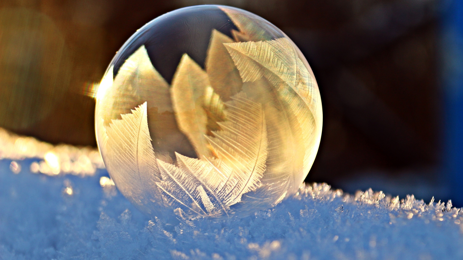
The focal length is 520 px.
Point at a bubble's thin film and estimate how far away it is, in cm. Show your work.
Position in the image: (208, 114)
Edges: (97, 131), (319, 99)
Size in the image = √((319 - 97)² + (131 - 99)²) = 224 px
True size ≈ 6.9 cm
Depth = focal length · true size / size in the image = 520 · 6.9 / 224 = 16.0 cm
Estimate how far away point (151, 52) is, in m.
0.160
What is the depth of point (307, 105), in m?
0.168
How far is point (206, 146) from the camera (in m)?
0.155
